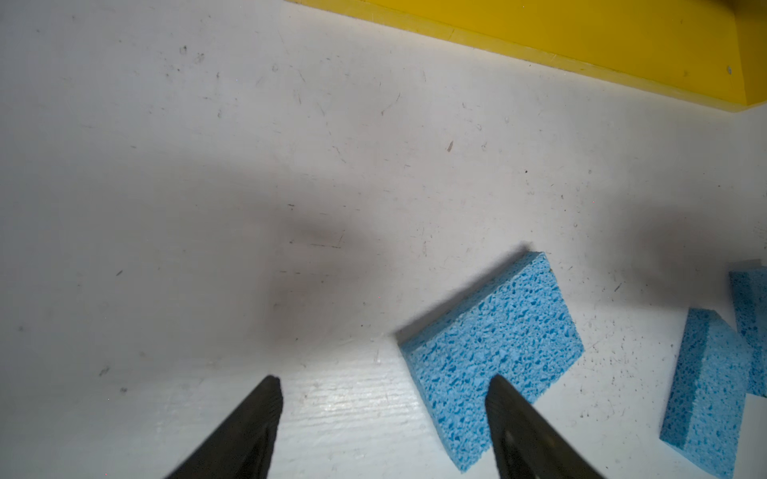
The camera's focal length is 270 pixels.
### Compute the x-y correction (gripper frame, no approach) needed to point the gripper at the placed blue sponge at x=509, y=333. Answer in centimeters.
It's 8.5 centimeters right and 4.6 centimeters down.

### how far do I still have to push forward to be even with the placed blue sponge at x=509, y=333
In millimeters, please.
68 millimeters.

